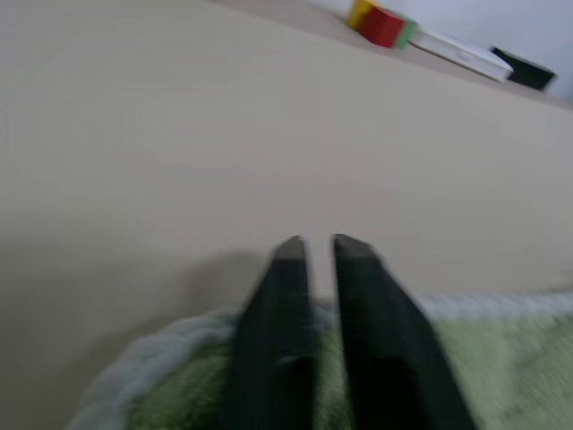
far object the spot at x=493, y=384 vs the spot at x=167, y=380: spot at x=493, y=384
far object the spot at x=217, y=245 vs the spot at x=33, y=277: spot at x=217, y=245
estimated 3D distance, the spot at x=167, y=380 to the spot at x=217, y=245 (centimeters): 5.0
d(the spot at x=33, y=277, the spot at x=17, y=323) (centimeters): 1.4
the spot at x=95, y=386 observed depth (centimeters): 7.4
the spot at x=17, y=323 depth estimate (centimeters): 7.9
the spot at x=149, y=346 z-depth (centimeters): 8.1
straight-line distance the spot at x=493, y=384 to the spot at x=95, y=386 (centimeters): 10.9
